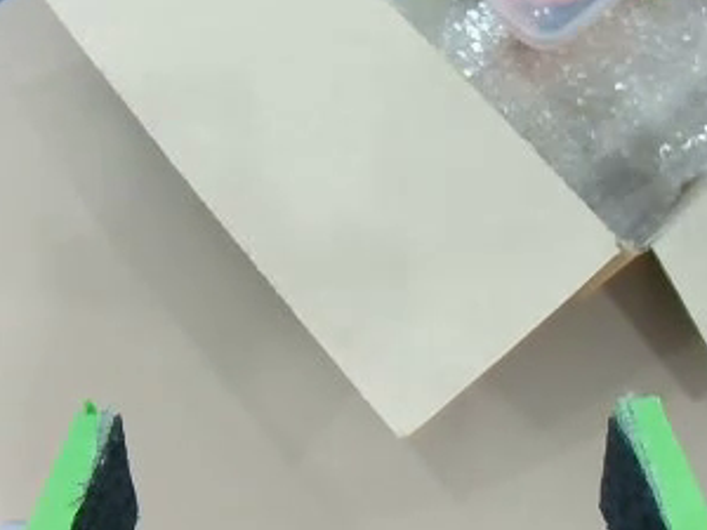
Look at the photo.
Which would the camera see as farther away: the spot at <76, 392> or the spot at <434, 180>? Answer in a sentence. My answer is the spot at <76, 392>.
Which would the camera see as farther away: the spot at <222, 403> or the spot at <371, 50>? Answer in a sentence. My answer is the spot at <222, 403>.
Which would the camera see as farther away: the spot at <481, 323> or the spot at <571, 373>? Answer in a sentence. My answer is the spot at <571, 373>.
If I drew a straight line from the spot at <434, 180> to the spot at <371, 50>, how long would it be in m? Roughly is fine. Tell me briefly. Somewhere around 0.07 metres.
